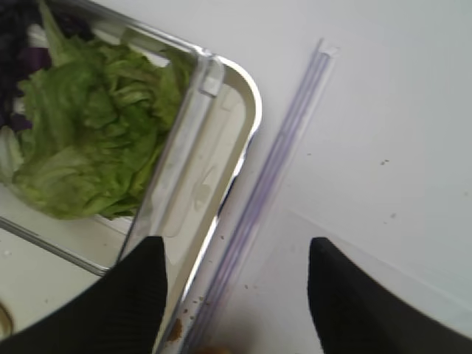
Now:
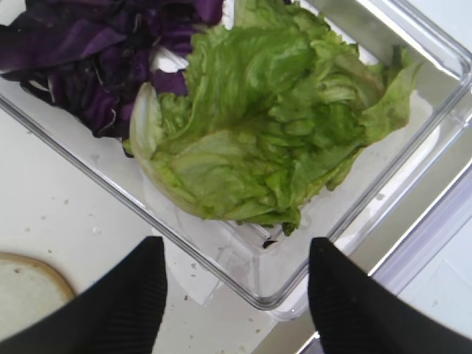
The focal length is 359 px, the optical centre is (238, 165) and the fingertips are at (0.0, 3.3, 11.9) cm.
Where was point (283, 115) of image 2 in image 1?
[96, 123]
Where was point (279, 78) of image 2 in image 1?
[81, 97]
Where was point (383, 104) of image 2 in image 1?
[163, 96]
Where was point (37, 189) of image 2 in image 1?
out of view
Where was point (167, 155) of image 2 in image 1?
[27, 177]
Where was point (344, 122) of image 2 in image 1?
[142, 116]
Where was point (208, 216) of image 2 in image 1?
[66, 216]
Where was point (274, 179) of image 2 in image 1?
[111, 175]
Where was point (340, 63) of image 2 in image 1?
[123, 75]
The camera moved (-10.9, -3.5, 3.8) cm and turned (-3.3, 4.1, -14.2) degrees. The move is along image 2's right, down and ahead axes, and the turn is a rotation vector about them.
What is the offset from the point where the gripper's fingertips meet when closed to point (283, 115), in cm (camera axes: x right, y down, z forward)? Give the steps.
Same point in image 1: (96, 123)
Lens distortion: small
Corrected for the turn = (96, 123) rotated by (3.3, -4.1, 14.2) degrees = (82, 62)
Parallax in x = 82 - 283 = -201 px
Pixels from centre = 82 - 238 = -156 px
Depth = (focal length * move right - pixels from centre * move ahead) / parallax = (359 * (-10.9) - (-156) * 3.8) / (-201) = (-3913.1 - (-592.8)) / (-201) = -3320.3 / (-201) = 16.5 cm
Right of the camera = (x - centre x) * depth / focal length = (283 - 238) * 16.5 / 359 = 2.1 cm
Down from the camera = (y - centre y) * depth / focal length = (115 - 165) * 16.5 / 359 = -2.3 cm
Offset = (right, down, depth) - fingertips = (2.1, -2.3, 16.5) - (0.0, 3.3, 11.9) = (2.1, -5.6, 4.6) cm
Is that point where the fingertips would close? no
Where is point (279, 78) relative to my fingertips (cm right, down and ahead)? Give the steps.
Same point in image 1: (81, 97)
Lens distortion: small
Corrected for the turn = (81, 97) rotated by (3.3, -4.1, 14.2) degrees = (72, 31)
Parallax in x = 72 - 279 = -207 px
Pixels from centre = 72 - 238 = -166 px
Depth = (focal length * move right - pixels from centre * move ahead) / parallax = (359 * (-10.9) - (-166) * 3.8) / (-207) = (-3913.1 - (-630.8)) / (-207) = -3282.3 / (-207) = 15.9 cm
Right of the camera = (x - centre x) * depth / focal length = (279 - 238) * 15.9 / 359 = 1.8 cm
Down from the camera = (y - centre y) * depth / focal length = (78 - 165) * 15.9 / 359 = -3.9 cm
Offset = (right, down, depth) - fingertips = (1.8, -3.9, 15.9) - (0.0, 3.3, 11.9) = (1.8, -7.2, 4.0) cm
Is that point where the fingertips would close? no
